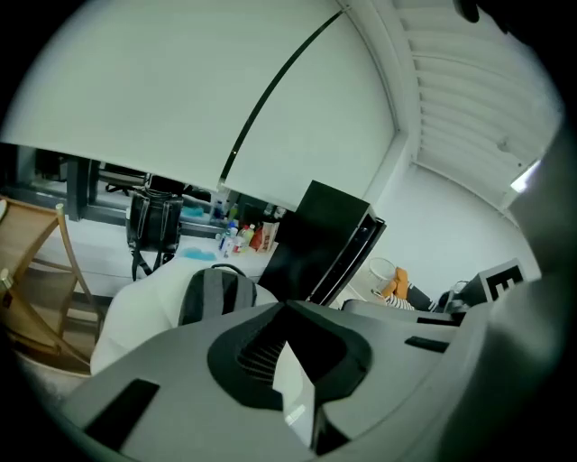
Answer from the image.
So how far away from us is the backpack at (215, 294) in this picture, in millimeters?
394 millimeters.
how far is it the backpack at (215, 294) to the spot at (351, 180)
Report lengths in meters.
1.559 meters.
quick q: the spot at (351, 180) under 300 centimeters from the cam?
Yes.
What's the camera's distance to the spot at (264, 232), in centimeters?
99.8 centimeters.
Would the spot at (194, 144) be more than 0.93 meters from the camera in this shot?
No.
